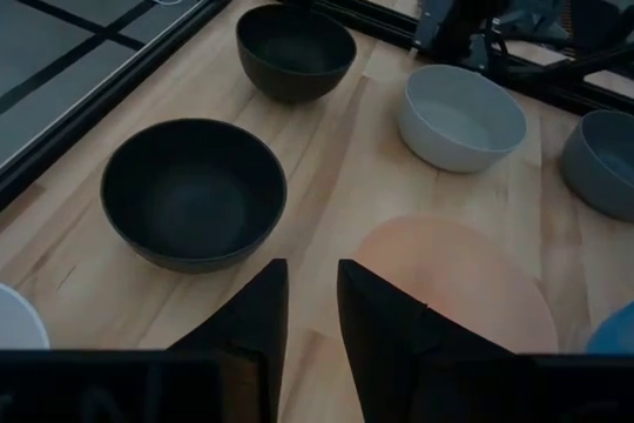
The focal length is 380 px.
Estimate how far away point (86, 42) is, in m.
1.99
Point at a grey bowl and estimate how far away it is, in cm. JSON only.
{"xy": [593, 160], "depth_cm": 46.6}
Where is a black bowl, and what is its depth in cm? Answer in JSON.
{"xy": [298, 51], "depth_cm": 52.7}
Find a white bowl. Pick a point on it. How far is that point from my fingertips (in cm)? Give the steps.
Where the fingertips would meet: at (319, 281), depth ≈ 11.0 cm
White bowl: at (463, 123), depth ≈ 54.7 cm
Forward = object depth − fingertip depth = 54.7 − 11.0 = 43.7 cm
Right of the fingertips ≈ 24.8 cm
Down from the fingertips ≈ -15.1 cm
Distance = √(forward² + right² + down²) = √(43.7² + 24.8² + (-15.1)²) = 52.5 cm
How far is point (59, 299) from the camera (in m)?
0.31
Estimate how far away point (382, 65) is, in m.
0.60
